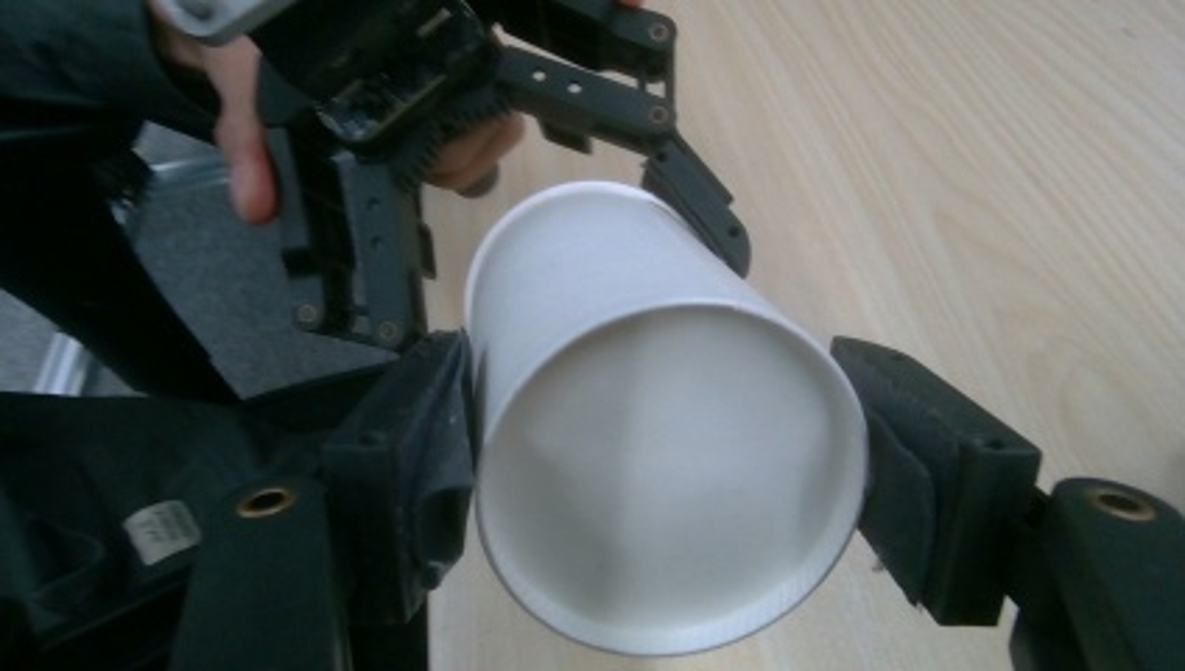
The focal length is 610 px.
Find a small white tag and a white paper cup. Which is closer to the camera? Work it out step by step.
Small white tag: at (163, 529), depth ≈ 32.9 cm
White paper cup: at (677, 445), depth ≈ 8.5 cm
Comparison: 8.5 < 32.9
Answer: white paper cup
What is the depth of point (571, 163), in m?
0.317
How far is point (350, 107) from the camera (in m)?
0.155
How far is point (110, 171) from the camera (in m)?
1.201
